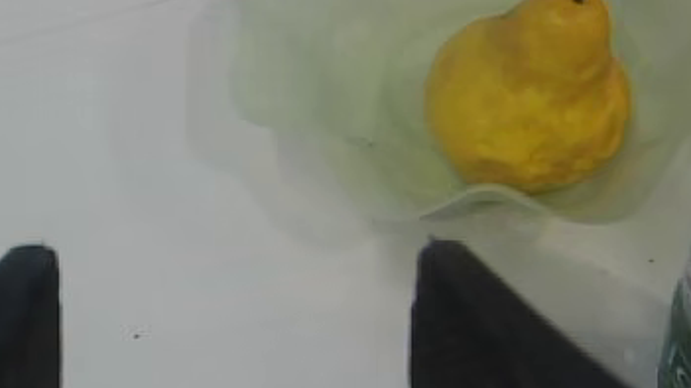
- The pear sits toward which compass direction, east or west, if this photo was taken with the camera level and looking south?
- West
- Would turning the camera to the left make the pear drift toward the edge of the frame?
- Yes
